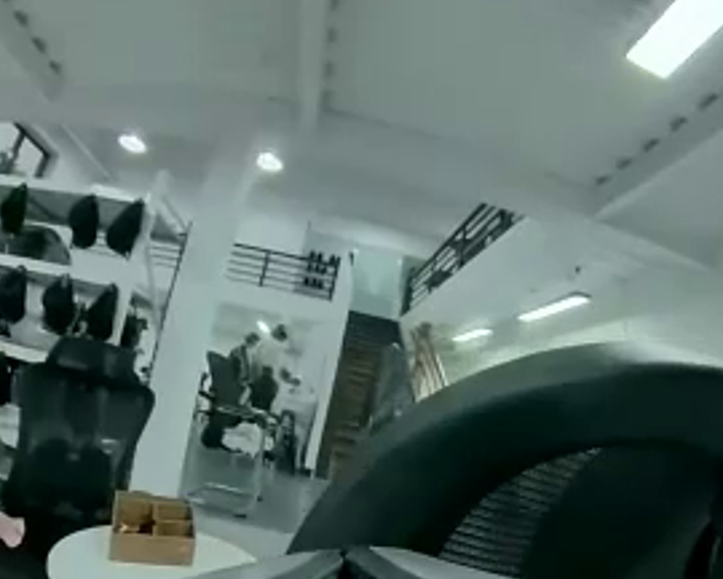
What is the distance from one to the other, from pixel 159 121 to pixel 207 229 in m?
0.899

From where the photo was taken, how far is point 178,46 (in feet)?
7.138

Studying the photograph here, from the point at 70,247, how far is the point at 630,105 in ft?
10.182

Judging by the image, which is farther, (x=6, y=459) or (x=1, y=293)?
(x=1, y=293)

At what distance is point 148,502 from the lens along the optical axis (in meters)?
0.863

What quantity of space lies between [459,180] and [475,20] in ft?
3.463

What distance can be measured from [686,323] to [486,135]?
233.1 cm

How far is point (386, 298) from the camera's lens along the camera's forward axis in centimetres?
603.3

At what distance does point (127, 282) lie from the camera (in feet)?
5.506

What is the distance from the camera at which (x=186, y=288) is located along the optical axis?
2188 millimetres

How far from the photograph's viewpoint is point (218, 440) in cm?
229.2

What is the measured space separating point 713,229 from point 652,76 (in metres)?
1.704

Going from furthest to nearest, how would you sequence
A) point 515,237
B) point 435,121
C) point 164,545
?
point 515,237 → point 435,121 → point 164,545

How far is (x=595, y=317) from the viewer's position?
13.294 ft

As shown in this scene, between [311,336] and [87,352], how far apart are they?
3.440m

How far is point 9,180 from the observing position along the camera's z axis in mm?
1703

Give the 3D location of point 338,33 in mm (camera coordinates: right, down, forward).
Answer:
(-110, -1348, 1985)

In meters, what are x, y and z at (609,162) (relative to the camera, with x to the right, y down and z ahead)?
(1.622, -0.870, 2.438)

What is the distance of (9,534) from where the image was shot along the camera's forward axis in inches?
35.07

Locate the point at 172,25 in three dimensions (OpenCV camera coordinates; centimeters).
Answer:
(-104.3, -152.9, 200.9)

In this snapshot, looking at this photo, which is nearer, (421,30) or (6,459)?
(6,459)

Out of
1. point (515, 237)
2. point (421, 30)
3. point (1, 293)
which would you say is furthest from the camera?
point (515, 237)

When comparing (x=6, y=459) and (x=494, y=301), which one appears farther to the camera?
(x=494, y=301)
